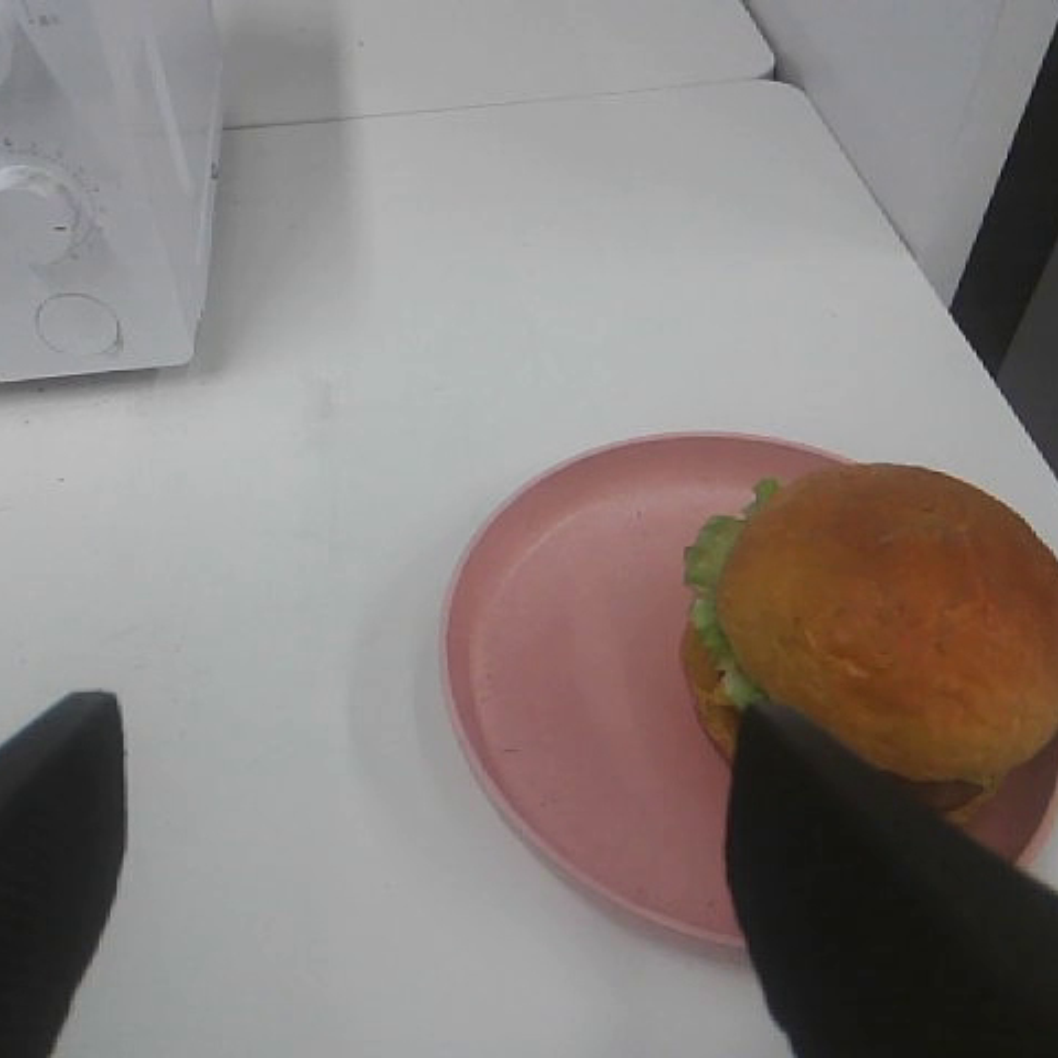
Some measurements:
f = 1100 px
Should I advise someone starting from the round button @ (78, 325) to search to the right in the image for the burger?

yes

Discarding the one that sits lower in the picture, which of the burger or the round button @ (78, 325) is kept?

the round button

Asked to hand over the left-hand one of the two as seen in the picture, which would you give, the round button @ (78, 325) or the burger?

the round button

If a function returns true when its first argument is nearer the camera, does `check(the burger, the round button @ (78, 325))` return true?

yes

